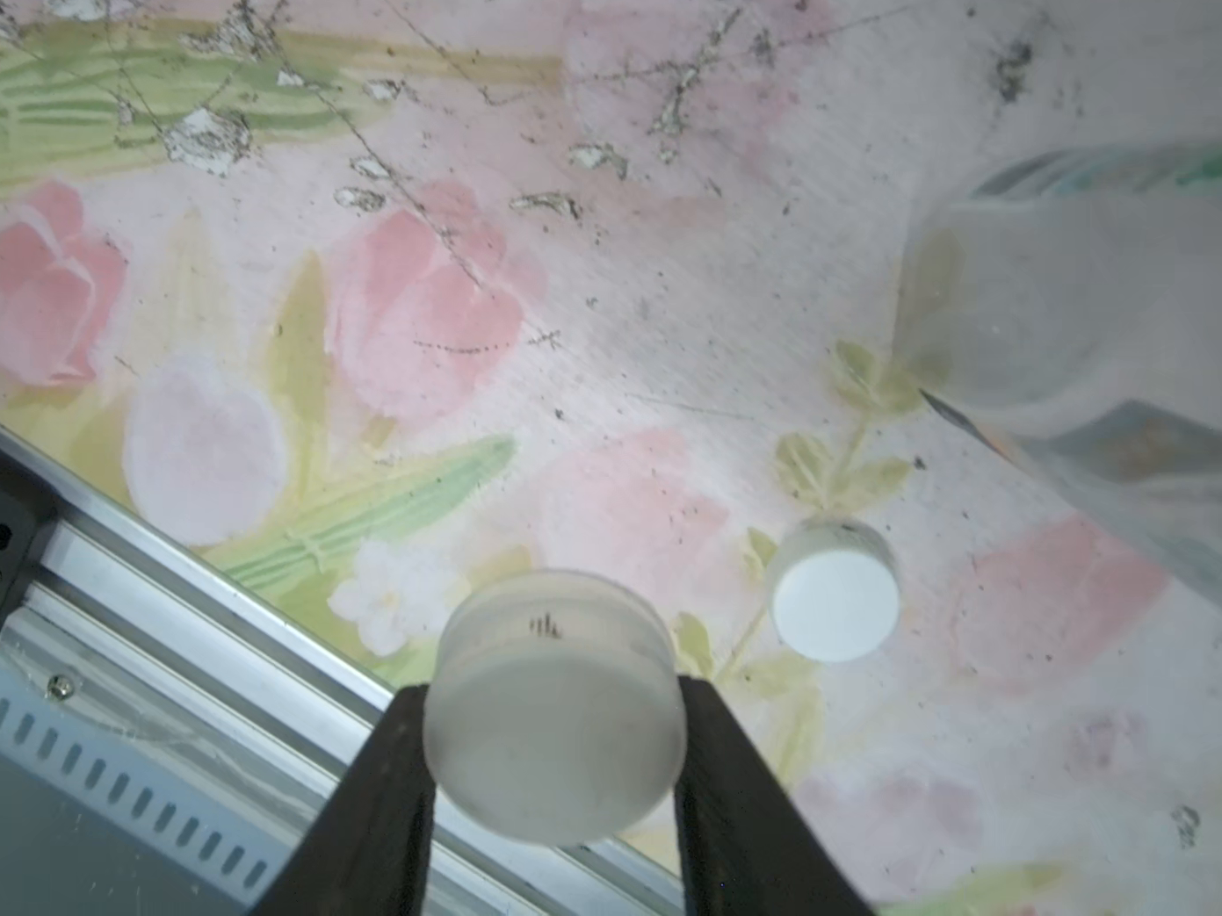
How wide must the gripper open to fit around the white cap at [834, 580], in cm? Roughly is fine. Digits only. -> 4
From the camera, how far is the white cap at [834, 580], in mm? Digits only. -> 186
